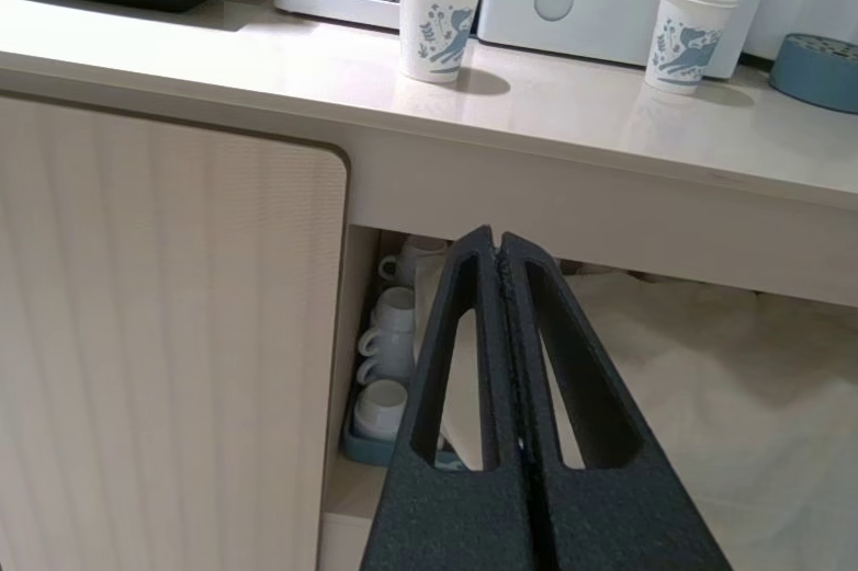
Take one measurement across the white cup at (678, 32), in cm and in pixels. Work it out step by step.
Physical span ≈ 5.9 cm
Edge pixels: (655, 26), (716, 42)
Span in the image = √((716 - 655)² + (42 - 26)²) = 63 px
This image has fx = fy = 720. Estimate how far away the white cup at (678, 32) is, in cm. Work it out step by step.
Depth = focal length · physical span / span in the image = 720 · 5.9 / 63 = 67.4 cm
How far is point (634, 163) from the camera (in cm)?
55.3
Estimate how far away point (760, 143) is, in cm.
61.7
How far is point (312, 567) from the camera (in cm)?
85.7
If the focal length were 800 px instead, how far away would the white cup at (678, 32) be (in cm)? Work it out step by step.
Depth = focal length · physical span / span in the image = 800 · 5.9 / 63 = 74.9 cm
